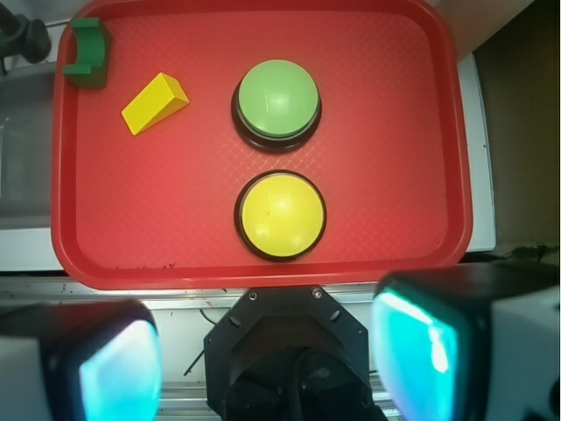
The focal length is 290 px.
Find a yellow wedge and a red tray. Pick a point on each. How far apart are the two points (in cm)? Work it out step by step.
Yellow wedge: at (156, 103), depth ≈ 27.8 cm
Red tray: at (262, 262), depth ≈ 28.6 cm
Gap in the image plane ≈ 18.7 cm
Depth gap = 28.6 - 27.8 = 0.8 cm
Distance = sqrt(gap in the image plane^2 + depth gap^2) = sqrt(18.7^2 + 0.8^2) = 18.7 cm
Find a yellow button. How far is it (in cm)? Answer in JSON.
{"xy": [281, 216], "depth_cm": 25.1}
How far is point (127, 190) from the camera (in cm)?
28.6
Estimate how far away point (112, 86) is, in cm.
29.0
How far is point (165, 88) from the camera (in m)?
0.274
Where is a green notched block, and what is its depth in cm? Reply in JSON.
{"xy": [88, 54], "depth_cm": 28.3}
